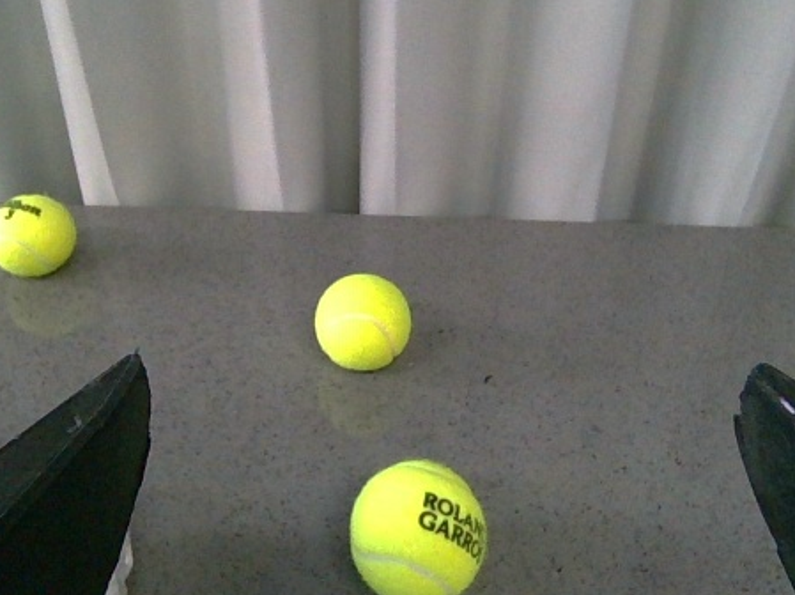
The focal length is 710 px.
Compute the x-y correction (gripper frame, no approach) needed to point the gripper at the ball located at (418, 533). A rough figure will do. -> 1 centimeter right and 22 centimeters down
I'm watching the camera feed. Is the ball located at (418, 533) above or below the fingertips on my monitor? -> Below
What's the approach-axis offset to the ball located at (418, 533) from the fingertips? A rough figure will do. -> Around 14 centimeters
